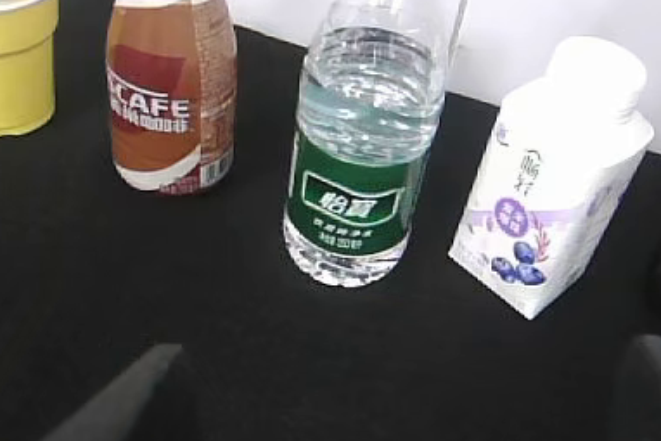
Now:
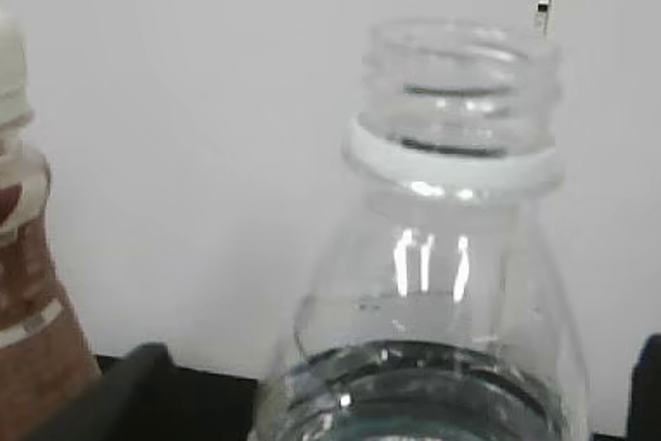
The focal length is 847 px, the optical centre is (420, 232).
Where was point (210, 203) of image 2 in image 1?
out of view
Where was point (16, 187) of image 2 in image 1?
out of view
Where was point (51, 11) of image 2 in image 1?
out of view
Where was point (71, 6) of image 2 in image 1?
out of view
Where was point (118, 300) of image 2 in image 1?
out of view
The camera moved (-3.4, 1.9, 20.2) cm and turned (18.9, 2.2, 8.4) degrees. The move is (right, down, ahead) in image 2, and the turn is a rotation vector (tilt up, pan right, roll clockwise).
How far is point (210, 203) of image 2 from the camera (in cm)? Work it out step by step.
Same point in image 1: out of view, so can't triangulate
Estimated depth ≈ 31.7 cm
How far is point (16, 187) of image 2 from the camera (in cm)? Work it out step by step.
Same point in image 1: out of view, so can't triangulate
Estimated depth ≈ 15.5 cm
